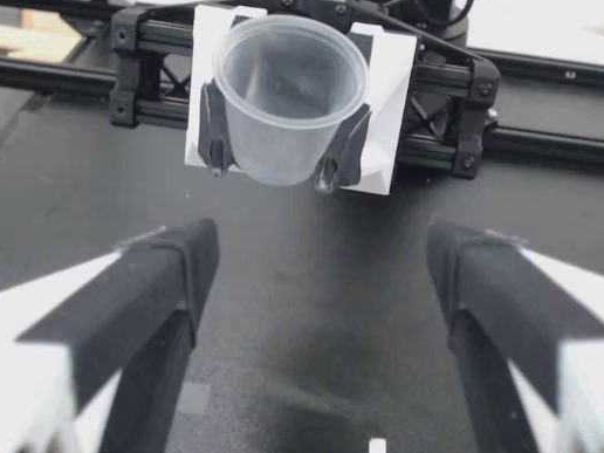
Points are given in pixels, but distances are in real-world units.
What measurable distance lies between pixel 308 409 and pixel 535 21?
715 mm

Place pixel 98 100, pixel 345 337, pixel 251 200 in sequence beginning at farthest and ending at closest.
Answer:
pixel 98 100
pixel 251 200
pixel 345 337

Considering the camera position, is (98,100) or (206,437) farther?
(98,100)

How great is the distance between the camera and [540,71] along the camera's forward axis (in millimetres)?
817

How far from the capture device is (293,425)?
0.42 m

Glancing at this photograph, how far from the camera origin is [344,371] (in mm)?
452

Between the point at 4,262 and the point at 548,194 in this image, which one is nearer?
the point at 4,262

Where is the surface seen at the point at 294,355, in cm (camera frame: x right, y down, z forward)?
(-0.5, 8.0, 46.0)

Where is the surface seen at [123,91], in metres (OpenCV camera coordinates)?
(-0.090, -0.068, 0.380)

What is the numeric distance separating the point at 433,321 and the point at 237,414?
6.07 inches

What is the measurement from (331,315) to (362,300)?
28 millimetres

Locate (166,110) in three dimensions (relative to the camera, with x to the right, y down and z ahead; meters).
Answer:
(-0.070, -0.060, 0.386)

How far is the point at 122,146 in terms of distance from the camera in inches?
25.19

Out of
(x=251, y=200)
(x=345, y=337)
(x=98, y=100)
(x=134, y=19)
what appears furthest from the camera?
(x=98, y=100)

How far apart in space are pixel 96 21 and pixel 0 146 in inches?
11.32

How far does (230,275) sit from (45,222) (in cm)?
14.5

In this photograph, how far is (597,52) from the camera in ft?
3.02

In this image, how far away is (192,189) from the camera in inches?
23.56

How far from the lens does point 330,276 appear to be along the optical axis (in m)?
0.53

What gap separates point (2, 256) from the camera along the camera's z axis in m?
0.51

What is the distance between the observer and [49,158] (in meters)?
0.61

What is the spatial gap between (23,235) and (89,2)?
0.41 meters

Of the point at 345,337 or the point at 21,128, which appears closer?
the point at 345,337
